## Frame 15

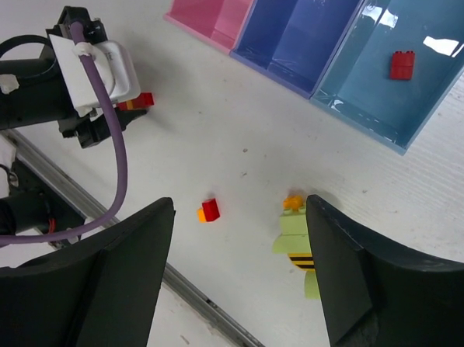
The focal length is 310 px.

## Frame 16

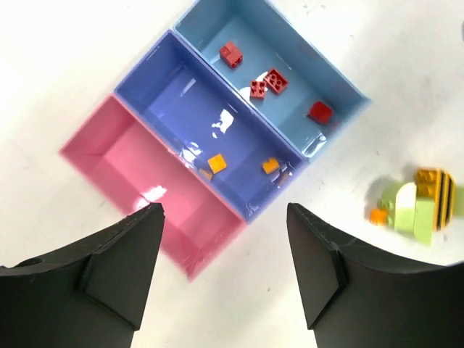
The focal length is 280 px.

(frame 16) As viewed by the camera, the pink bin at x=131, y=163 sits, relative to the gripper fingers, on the left.
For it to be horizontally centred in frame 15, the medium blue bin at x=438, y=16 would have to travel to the left.
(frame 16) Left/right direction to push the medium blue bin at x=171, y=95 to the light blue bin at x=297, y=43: right.
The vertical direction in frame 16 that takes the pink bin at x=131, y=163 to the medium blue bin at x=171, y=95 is up.
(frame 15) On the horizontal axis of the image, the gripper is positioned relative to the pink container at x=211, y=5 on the right.
